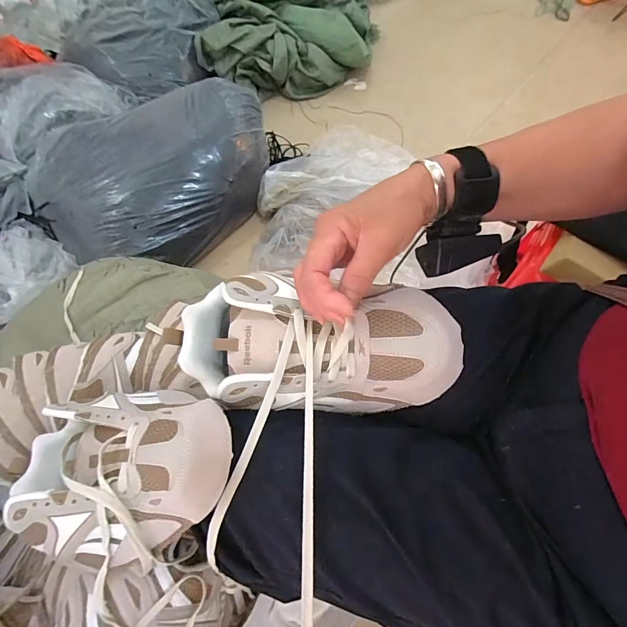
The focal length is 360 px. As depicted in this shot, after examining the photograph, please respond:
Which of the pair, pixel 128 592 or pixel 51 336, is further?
pixel 51 336

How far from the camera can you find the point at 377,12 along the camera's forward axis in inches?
51.86

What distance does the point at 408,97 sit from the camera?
45.69 inches

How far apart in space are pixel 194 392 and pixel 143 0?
3.763ft

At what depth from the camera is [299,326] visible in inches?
12.05

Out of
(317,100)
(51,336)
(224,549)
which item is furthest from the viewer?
(317,100)

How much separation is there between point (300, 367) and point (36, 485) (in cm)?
29.2

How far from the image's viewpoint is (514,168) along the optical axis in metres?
0.275

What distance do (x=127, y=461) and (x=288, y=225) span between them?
0.602 m

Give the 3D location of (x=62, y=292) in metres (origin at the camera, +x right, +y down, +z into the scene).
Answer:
(-0.423, -0.036, 0.606)

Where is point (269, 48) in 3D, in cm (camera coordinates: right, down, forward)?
(-12.6, -75.8, 103.1)

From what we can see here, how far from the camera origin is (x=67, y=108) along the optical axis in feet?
2.828

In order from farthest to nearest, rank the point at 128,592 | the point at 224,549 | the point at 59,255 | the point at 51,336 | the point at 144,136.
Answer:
the point at 144,136, the point at 59,255, the point at 51,336, the point at 128,592, the point at 224,549

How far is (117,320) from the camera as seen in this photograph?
572 mm

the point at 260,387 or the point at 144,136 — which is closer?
the point at 260,387

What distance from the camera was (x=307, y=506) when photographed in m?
0.263

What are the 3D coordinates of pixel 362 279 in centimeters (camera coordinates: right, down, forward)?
(3.6, -2.5, 26.7)

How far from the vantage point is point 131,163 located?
790mm

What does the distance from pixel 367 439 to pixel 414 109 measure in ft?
3.832

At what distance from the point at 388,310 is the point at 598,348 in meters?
0.146

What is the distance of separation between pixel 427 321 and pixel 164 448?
0.231 m

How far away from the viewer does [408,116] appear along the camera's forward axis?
44.81 inches

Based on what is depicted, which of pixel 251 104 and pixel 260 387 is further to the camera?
pixel 251 104
